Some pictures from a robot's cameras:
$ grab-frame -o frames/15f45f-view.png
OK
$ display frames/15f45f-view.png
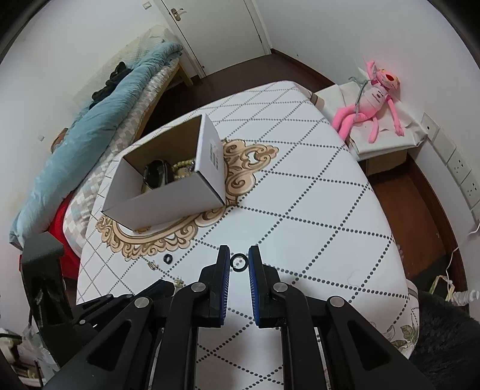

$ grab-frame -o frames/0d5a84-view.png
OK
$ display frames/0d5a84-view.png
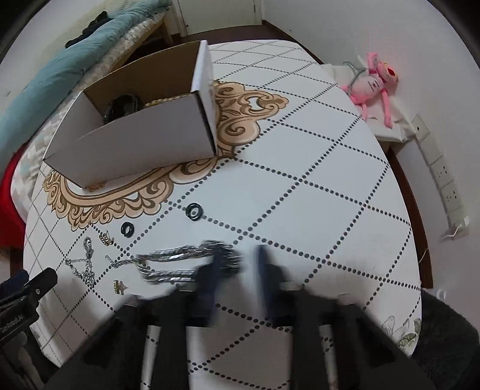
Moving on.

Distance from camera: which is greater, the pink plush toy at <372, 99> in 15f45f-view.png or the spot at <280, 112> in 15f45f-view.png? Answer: The pink plush toy at <372, 99> in 15f45f-view.png.
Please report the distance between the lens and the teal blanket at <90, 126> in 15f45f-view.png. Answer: Around 447 mm.
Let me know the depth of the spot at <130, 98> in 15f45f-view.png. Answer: Around 632 mm.
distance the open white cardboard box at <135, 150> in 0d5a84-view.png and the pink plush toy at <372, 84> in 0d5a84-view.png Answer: Around 737 mm.
